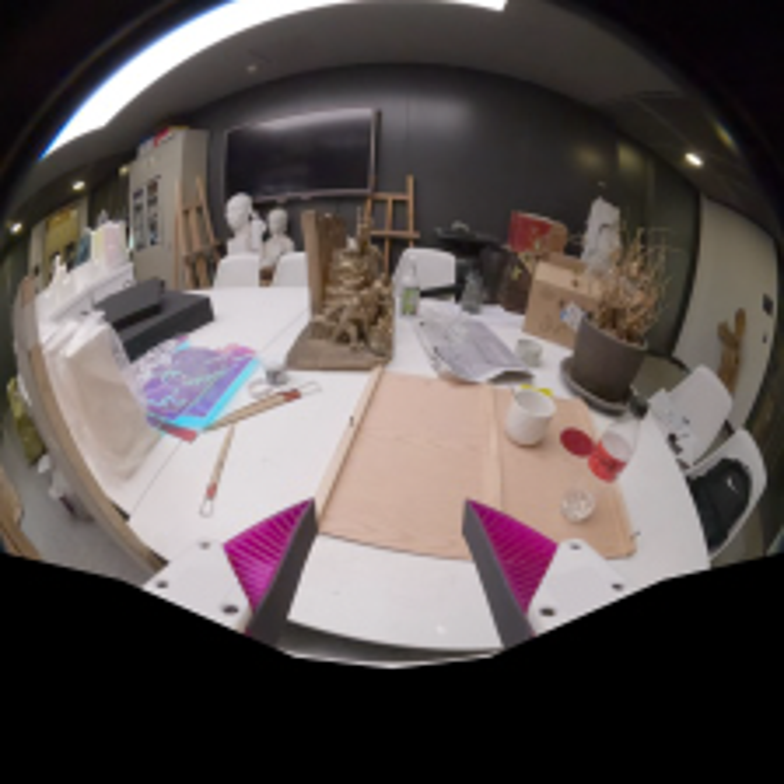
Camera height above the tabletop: 0.411 m
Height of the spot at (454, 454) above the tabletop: 0.000 m
